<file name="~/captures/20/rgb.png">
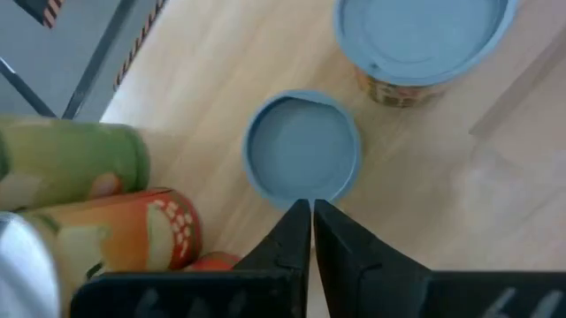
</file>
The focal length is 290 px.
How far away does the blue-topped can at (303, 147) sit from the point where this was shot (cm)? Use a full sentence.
Along the camera's viewing axis, the blue-topped can at (303, 147) is 13.7 centimeters out.
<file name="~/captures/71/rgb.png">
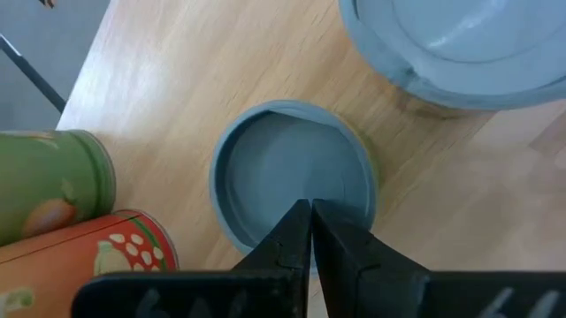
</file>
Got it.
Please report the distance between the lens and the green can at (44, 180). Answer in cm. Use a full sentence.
From the lens, the green can at (44, 180) is about 14.4 centimeters away.
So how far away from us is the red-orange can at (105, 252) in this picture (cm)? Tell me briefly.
The depth of the red-orange can at (105, 252) is 13.7 centimeters.
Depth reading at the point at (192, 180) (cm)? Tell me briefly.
The point at (192, 180) is at a depth of 15.9 centimeters.
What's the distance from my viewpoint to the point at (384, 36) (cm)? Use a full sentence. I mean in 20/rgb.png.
From the lens, the point at (384, 36) is about 11.7 centimeters away.
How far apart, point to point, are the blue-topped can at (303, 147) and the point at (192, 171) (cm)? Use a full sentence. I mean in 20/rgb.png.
From the blue-topped can at (303, 147) to the point at (192, 171) it is 10.6 centimeters.
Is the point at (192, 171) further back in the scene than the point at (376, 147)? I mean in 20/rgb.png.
yep
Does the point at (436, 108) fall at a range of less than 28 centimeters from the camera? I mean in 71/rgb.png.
yep
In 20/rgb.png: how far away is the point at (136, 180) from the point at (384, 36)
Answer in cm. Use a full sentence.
A string stretched from the point at (384, 36) to the point at (136, 180) would measure 18.6 centimeters.
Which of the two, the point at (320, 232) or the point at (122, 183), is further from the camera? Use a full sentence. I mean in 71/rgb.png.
Between the point at (320, 232) and the point at (122, 183), the one lying at greater depth is the point at (122, 183).
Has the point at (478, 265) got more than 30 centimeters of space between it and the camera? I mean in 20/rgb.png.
nope
